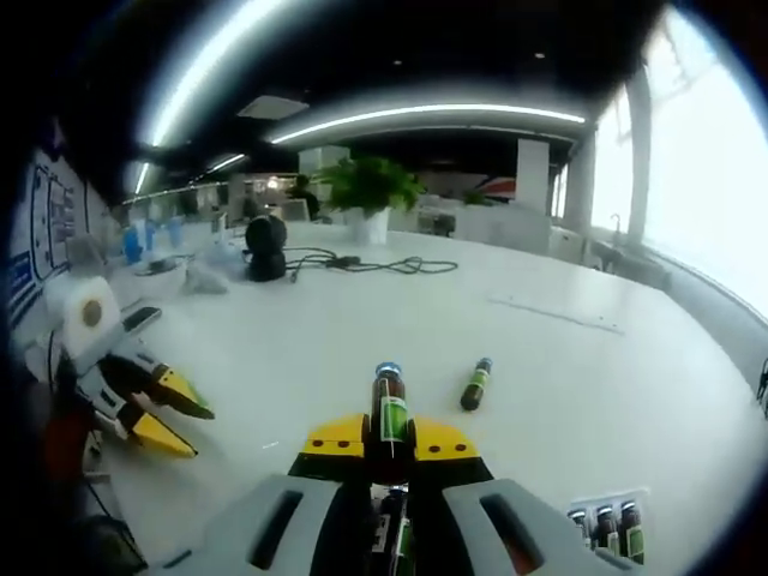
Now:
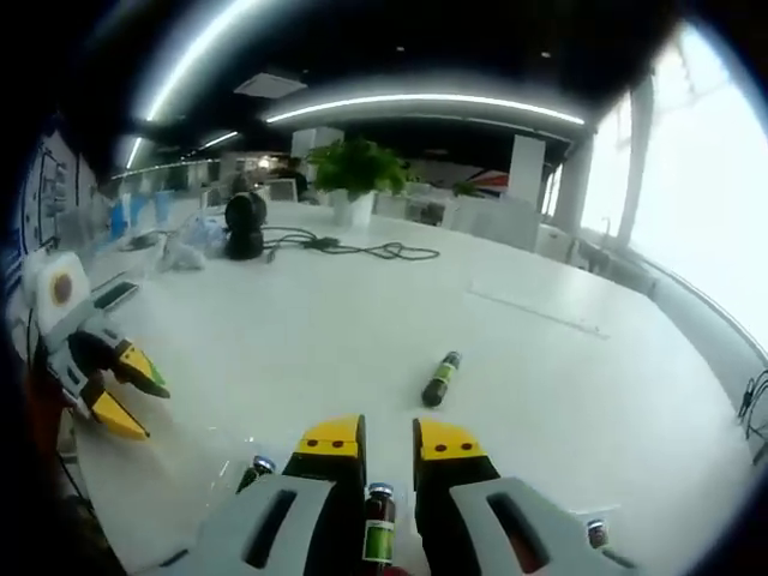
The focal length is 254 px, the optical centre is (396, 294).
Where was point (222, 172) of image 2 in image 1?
[231, 194]
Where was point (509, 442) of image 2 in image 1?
[541, 438]
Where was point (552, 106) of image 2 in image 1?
[551, 107]
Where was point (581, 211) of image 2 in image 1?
[590, 211]
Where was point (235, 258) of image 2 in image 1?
[259, 280]
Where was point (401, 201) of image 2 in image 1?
[413, 214]
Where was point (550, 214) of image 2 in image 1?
[559, 216]
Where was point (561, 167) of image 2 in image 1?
[566, 167]
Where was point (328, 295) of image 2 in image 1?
[356, 312]
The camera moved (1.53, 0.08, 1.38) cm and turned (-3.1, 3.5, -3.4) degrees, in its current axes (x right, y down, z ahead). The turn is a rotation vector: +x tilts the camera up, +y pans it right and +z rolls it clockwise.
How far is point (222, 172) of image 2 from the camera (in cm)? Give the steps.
Same point in image 1: (231, 194)
Lens distortion: too large to triangulate
Estimated depth ≈ 416.6 cm
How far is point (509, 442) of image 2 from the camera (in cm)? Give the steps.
Same point in image 1: (541, 438)
Lens distortion: too large to triangulate
Estimated depth ≈ 16.6 cm
